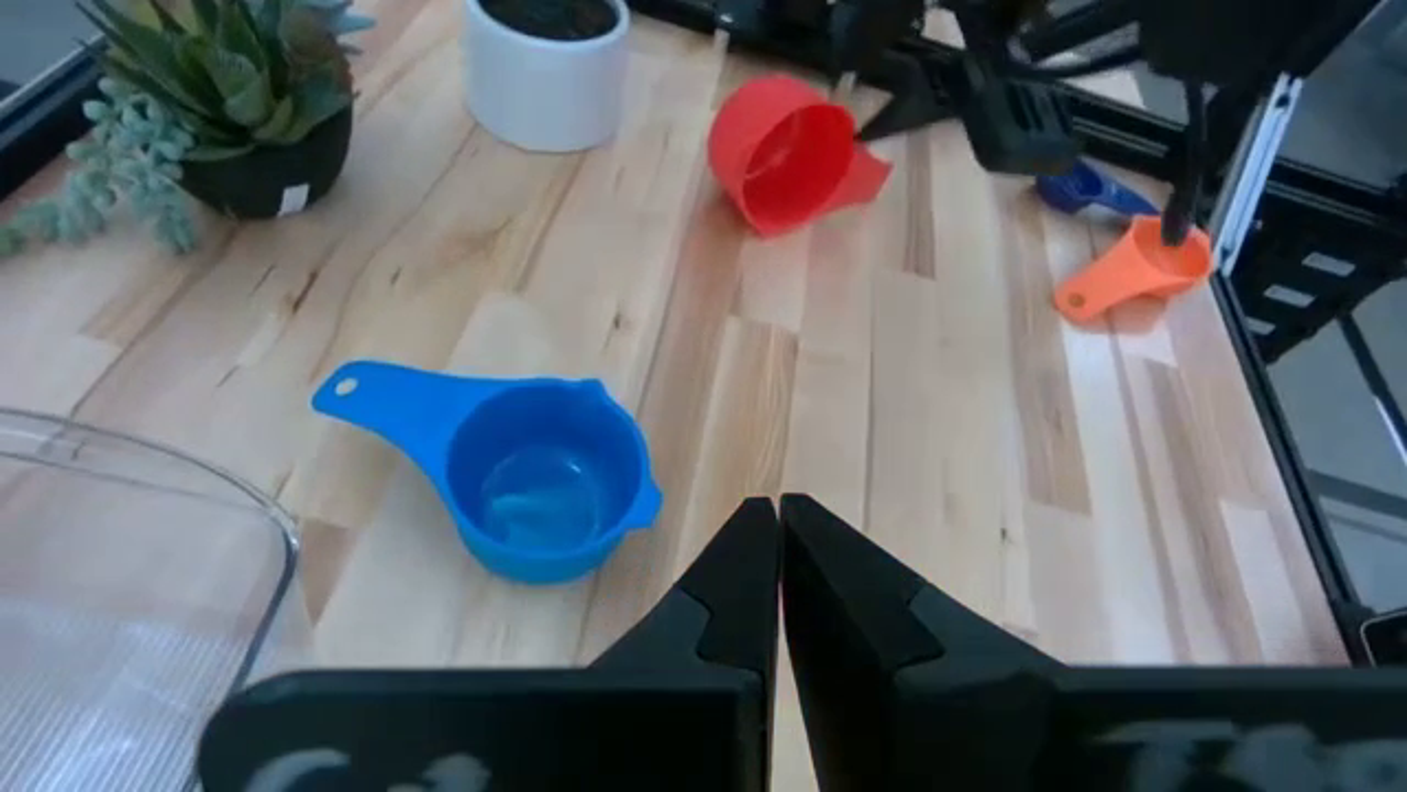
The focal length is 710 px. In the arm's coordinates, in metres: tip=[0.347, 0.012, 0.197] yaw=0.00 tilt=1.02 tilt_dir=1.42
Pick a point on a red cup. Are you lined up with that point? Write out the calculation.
Red cup: at (788, 161)
Where the gripper would land if lowered straight down: (610, 775)
Error right in the image ≈ 0.081 m
Error up in the image ≈ 0.357 m
Image right, in the arm's axes = (cos(yaw), sin(yaw)) = (cos(0.00), sin(0.00)) = (1.000, 0.000)
Image up, in the arm's axes = (-sin(yaw), cos(yaw)) = (0.000, 1.000)
Move = error right * image right + error up * image up = 0.081 * (1.000, 0.000) + 0.357 * (0.000, 1.000) = (0.081, 0.357) m
Goal = tip + move = (0.347, 0.012) + (0.081, 0.357) = (0.428, 0.369) m
Distance to move = sqrt(0.081^2 + 0.357^2) = 0.366 m
Lined up (within 0.02 m)? 0.366 >= 0.02, so no
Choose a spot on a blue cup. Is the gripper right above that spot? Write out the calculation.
Blue cup: at (524, 447)
Where the gripper would land if lowered straight down: (610, 775)
Error right in the image ≈ -0.052 m
Error up in the image ≈ 0.126 m
Image right, in the arm's axes = (cos(yaw), sin(yaw)) = (cos(0.00), sin(0.00)) = (1.000, 0.000)
Image up, in the arm's axes = (-sin(yaw), cos(yaw)) = (0.000, 1.000)
Move = error right * image right + error up * image up = -0.052 * (1.000, 0.000) + 0.126 * (0.000, 1.000) = (-0.052, 0.126) m
Goal = tip + move = (0.347, 0.012) + (-0.052, 0.126) = (0.295, 0.138) m
Distance to move = sqrt((-0.052)^2 + 0.126^2) = 0.136 m
Lined up (within 0.02 m)? 0.136 >= 0.02, so no
